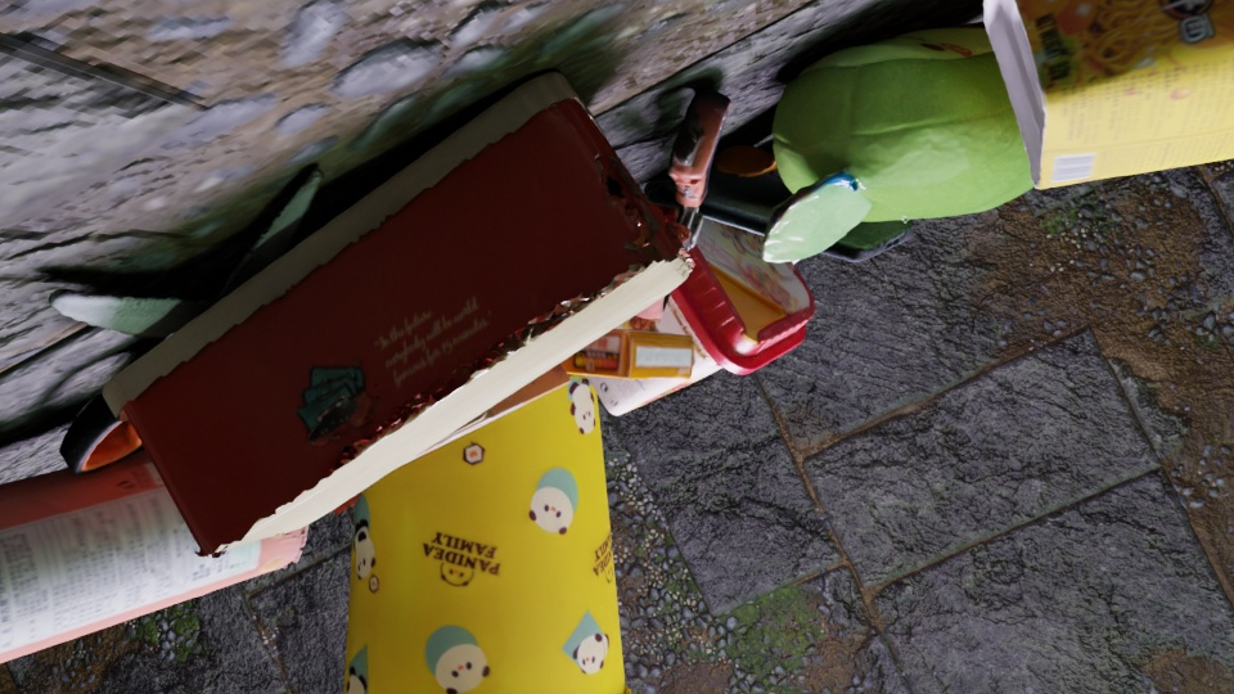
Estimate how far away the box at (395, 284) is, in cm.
36.7
